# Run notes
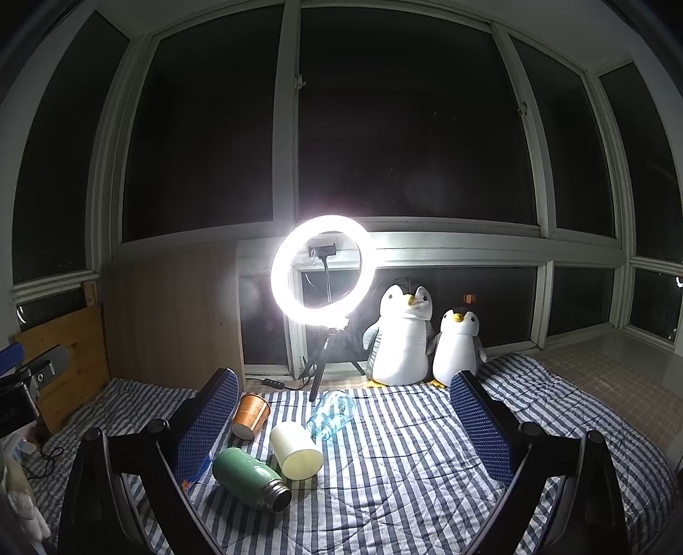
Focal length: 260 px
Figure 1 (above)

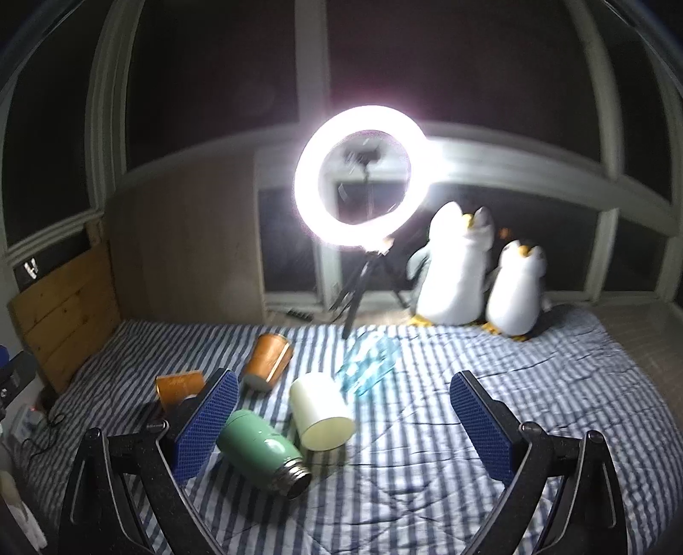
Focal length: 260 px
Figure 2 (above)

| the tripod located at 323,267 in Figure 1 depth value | 67.3 cm |
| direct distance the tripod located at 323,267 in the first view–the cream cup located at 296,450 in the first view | 44.5 cm |
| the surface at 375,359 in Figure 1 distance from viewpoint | 72.2 cm |
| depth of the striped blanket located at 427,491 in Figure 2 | 24.8 cm |
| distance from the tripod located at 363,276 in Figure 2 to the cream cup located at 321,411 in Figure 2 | 32.8 cm |
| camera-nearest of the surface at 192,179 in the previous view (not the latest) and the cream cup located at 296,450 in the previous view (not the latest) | the cream cup located at 296,450 in the previous view (not the latest) |
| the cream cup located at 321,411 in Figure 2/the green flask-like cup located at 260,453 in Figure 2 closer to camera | the green flask-like cup |
